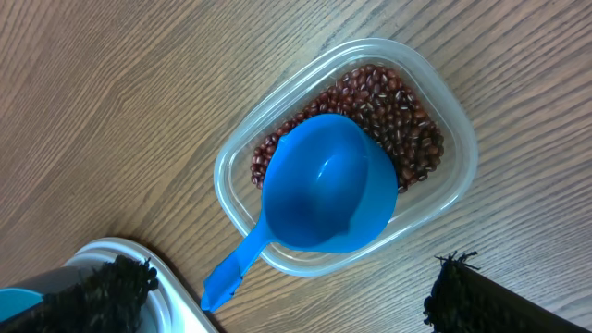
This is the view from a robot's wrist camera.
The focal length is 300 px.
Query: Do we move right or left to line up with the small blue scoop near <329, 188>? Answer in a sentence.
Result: To line up with the small blue scoop near <329, 188>, the gripper must shift right.
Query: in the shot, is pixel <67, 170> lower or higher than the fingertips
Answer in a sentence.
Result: Pixel <67, 170> is higher in the shot.
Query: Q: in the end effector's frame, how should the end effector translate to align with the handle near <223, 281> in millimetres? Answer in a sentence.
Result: The in-plane displacement between the gripper axis and the handle near <223, 281> amounts to 50 mm to the left and 91 mm down.
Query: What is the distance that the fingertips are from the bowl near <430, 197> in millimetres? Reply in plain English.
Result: Straight-line range from the fingertips to the bowl near <430, 197>: 121 mm.
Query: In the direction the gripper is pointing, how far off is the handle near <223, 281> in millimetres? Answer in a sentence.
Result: Moving straight along its axis, the tool tip reaches the level of the handle near <223, 281> after 85 mm.
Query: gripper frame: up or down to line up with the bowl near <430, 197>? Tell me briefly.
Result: Shift down.
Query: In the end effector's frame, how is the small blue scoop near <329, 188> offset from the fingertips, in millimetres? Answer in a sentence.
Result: It's 26 mm to the right, 38 mm down and 126 mm forward in the gripper's frame.
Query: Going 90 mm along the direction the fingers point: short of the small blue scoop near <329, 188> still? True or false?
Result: True
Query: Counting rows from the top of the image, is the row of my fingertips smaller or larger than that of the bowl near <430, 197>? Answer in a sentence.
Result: The row number is larger for the fingertips.
